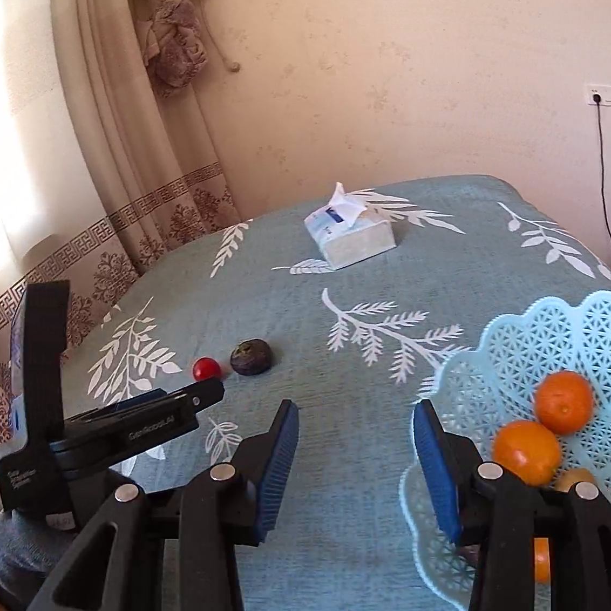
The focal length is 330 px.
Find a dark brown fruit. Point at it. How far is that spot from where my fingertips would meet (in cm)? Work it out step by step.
Where the fingertips would meet: at (355, 418), depth ~ 12.9 cm
Dark brown fruit: at (253, 355), depth ~ 29.8 cm
Forward = object depth - fingertip depth = 29.8 - 12.9 = 16.9 cm
Right of the fingertips ~ -9.4 cm
Down from the fingertips ~ -0.9 cm
Total distance = sqrt(forward**2 + right**2 + down**2) = sqrt(16.9**2 + (-9.4)**2 + (-0.9)**2) = 19.4 cm
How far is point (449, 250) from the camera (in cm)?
38.4
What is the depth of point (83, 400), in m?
0.34
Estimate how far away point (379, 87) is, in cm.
91.5
